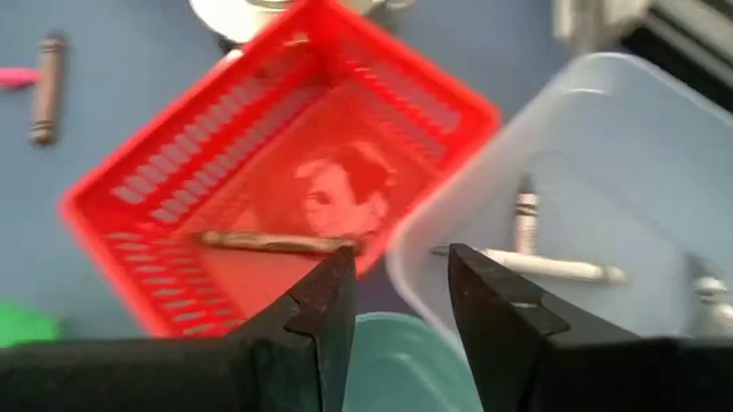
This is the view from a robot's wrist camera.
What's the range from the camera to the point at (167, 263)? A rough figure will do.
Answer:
approximately 17 centimeters
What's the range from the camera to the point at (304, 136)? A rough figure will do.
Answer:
approximately 21 centimeters
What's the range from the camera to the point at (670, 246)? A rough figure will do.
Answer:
approximately 18 centimeters
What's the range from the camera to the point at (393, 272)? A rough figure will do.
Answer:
approximately 13 centimeters
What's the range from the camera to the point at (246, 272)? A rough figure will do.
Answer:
approximately 19 centimeters
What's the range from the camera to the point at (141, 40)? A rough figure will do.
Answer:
approximately 25 centimeters
